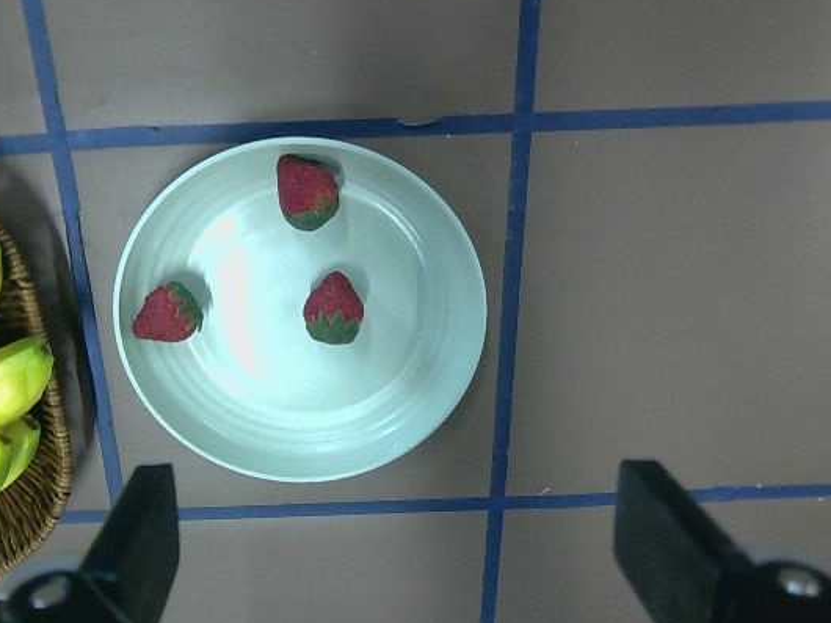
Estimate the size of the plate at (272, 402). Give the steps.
Actual size ~ 19.5 cm
Edge pixels: (113, 309), (485, 309)
Apparent size = 485 - 113 = 372 px
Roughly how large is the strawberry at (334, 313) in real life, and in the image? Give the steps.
Actual size ~ 3.2 cm
Edge pixels: (311, 337), (354, 293)
Apparent size = sqrt((354 - 311)**2 + (337 - 293)**2) = 62 px
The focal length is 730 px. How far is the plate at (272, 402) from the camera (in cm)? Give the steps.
Distance from the camera = focal length * actual size / apparent size = 730 * 19.5 / 372 = 38.3 cm
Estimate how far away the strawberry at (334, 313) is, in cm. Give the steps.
Distance from the camera = focal length * actual size / apparent size = 730 * 3.2 / 62 = 37.7 cm
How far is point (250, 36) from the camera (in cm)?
35.8
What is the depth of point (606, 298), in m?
0.41
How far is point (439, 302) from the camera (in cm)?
39.9
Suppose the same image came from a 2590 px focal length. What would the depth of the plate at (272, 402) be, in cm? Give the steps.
Distance from the camera = focal length * actual size / apparent size = 2590 * 19.5 / 372 = 135.8 cm
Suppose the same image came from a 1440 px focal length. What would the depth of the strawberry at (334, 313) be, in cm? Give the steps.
Distance from the camera = focal length * actual size / apparent size = 1440 * 3.2 / 62 = 74.3 cm
